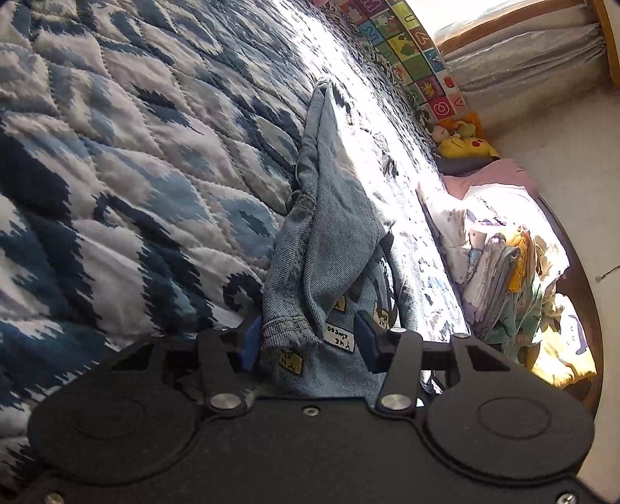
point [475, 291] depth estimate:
25 in
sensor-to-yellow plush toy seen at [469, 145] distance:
64 in
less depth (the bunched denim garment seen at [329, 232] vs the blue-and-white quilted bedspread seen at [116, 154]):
the blue-and-white quilted bedspread
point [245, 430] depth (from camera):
2 in
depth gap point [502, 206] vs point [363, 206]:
30 in
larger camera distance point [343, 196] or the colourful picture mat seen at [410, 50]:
the colourful picture mat seen at [410, 50]
